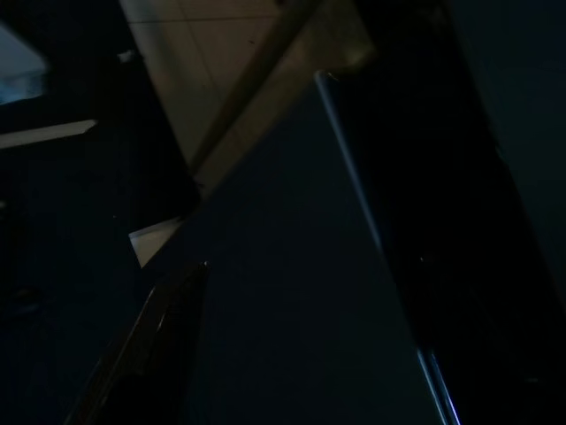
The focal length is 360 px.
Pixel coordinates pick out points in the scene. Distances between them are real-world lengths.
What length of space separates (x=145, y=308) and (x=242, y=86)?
2.268ft

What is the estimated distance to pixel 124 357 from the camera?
2.60 inches

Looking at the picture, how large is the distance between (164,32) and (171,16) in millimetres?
64

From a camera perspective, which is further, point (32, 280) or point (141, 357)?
point (32, 280)

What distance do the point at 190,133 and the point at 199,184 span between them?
146 mm

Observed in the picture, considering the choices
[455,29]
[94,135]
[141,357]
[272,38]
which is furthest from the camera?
[94,135]

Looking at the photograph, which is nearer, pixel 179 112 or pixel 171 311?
pixel 171 311

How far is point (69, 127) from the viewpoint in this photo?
83.4cm

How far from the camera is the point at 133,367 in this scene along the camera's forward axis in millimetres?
64

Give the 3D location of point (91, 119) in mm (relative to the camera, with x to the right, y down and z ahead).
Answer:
(-462, -214, 859)

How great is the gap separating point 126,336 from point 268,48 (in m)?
0.647

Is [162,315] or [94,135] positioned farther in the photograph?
[94,135]

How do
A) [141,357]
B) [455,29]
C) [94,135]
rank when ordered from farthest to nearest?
[94,135] → [455,29] → [141,357]

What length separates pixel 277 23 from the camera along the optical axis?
60.4 centimetres

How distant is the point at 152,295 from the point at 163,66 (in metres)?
1.026

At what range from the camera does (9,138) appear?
30.45 inches

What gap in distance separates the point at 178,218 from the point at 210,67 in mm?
470

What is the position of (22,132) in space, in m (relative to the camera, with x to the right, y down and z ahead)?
(-0.580, -0.168, 0.789)

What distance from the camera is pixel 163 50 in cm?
98.7

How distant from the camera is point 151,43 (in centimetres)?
97.5

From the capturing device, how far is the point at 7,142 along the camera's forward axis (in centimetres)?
77.1

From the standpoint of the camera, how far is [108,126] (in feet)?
2.866

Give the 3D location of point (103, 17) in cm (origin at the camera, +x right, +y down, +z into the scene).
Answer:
(-47.2, -50.6, 93.4)
